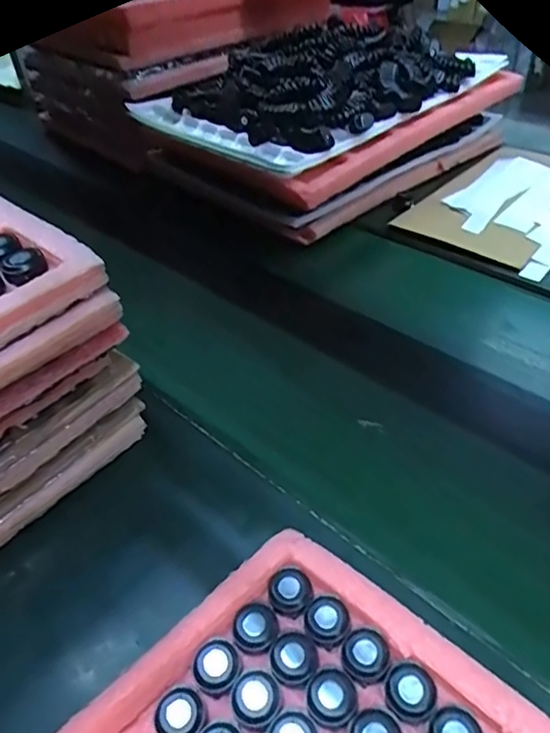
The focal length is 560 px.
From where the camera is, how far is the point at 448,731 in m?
0.30

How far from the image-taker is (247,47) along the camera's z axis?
102.0 centimetres

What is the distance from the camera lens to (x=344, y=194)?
0.77m

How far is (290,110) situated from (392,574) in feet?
1.96

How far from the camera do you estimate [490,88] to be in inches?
35.00

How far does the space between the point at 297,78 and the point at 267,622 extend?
0.72m

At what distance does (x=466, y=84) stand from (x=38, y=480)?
0.82 meters

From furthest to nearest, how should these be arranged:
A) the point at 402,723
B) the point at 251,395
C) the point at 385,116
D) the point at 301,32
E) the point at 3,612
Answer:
the point at 301,32, the point at 385,116, the point at 251,395, the point at 3,612, the point at 402,723

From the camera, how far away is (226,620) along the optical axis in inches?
14.12

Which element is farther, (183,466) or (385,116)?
(385,116)

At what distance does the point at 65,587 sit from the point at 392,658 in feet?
0.91

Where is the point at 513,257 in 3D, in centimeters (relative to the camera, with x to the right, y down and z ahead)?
(29.7, -13.5, 69.9)

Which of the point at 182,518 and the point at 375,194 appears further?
the point at 375,194

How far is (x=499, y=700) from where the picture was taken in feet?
1.00

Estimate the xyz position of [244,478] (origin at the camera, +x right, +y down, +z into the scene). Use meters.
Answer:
(-0.030, 0.108, 0.542)

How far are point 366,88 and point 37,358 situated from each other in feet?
2.11

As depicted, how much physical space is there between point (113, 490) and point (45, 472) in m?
0.07

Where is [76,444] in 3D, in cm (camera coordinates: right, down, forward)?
(-16.1, 6.3, 45.6)

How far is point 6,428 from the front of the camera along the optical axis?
407mm

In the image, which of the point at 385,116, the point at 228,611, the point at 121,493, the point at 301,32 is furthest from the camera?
the point at 301,32

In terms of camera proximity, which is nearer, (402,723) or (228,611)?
(402,723)

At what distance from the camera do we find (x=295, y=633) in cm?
34.8

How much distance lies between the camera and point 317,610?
354mm
